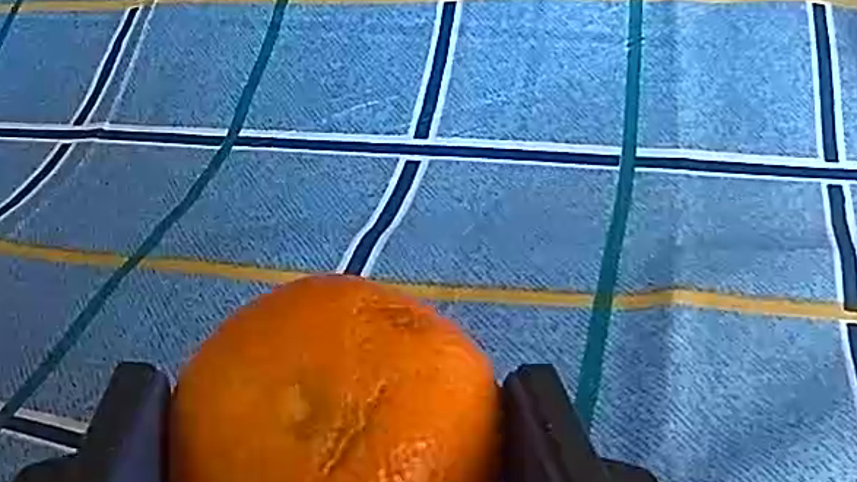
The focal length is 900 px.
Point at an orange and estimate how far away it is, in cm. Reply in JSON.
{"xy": [330, 443], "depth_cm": 10.3}
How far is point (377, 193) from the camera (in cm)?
32.3
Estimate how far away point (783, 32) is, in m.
0.319
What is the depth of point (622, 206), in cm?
29.3
